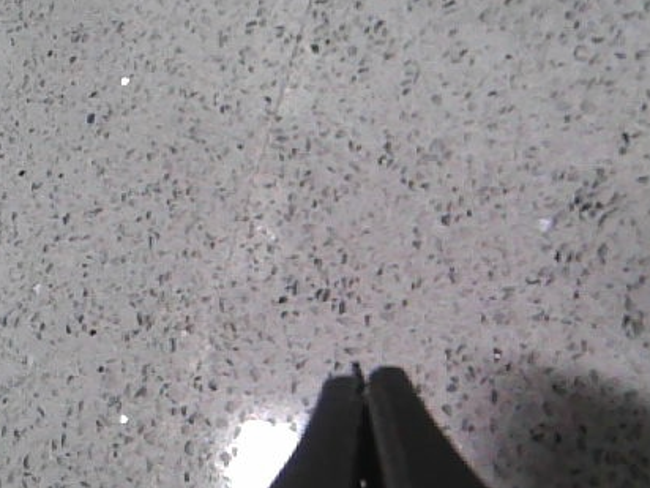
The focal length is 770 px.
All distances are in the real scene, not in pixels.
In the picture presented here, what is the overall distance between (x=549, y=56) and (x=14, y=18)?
0.179 metres

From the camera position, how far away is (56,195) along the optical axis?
232 millimetres

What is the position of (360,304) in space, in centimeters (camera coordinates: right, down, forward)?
(0.8, 1.4, 17.9)

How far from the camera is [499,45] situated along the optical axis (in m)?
0.180

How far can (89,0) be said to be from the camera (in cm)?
24.6

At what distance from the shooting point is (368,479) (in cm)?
9.6

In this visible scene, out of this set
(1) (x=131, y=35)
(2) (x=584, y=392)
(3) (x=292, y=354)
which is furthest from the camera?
(1) (x=131, y=35)

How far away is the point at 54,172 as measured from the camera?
234mm

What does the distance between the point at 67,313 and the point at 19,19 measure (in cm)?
10.5

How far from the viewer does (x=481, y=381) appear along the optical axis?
0.162 meters

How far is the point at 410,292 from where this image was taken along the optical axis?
0.572 ft

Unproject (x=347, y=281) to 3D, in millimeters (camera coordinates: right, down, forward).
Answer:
(5, 9, 182)

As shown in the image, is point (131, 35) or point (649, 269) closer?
point (649, 269)

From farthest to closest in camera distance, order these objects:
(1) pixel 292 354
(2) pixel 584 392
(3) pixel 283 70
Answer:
(3) pixel 283 70, (1) pixel 292 354, (2) pixel 584 392

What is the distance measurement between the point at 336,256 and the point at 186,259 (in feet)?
0.143

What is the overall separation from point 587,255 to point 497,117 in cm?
3.9

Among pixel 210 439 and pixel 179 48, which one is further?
pixel 179 48

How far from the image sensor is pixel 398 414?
98mm

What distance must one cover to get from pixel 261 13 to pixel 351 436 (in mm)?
151

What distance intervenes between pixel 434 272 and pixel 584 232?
3.4 centimetres

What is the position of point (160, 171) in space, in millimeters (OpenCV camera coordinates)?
(-46, -20, 217)

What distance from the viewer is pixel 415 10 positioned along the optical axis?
0.633 ft
